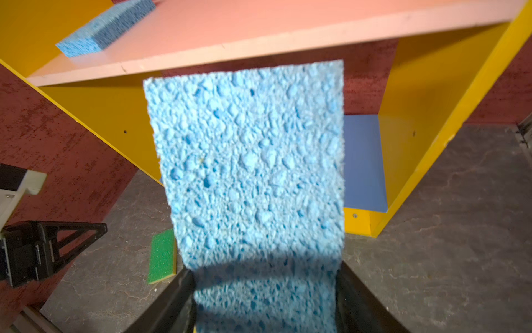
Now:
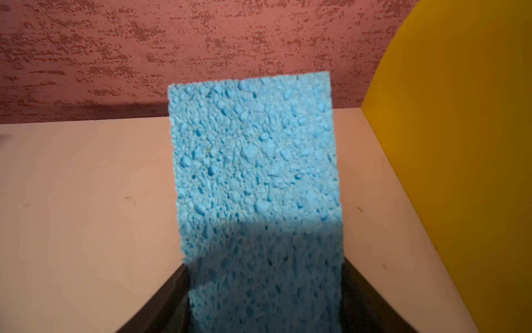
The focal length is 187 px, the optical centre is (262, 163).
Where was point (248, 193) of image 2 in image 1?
moved
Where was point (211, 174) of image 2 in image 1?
moved
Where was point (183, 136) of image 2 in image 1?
moved
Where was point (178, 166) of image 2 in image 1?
moved
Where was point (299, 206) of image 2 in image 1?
moved
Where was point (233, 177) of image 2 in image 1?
moved
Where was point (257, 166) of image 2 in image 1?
moved
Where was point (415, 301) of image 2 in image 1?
out of view
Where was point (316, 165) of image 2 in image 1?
moved
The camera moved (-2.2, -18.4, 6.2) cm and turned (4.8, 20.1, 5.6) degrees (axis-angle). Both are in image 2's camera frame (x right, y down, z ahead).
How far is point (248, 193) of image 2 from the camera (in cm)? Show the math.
Match in image 1: it moved, so can't triangulate
Estimated depth ≈ 8.1 cm
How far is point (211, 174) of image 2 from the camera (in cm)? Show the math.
Match in image 1: it moved, so can't triangulate
Estimated depth ≈ 8.2 cm
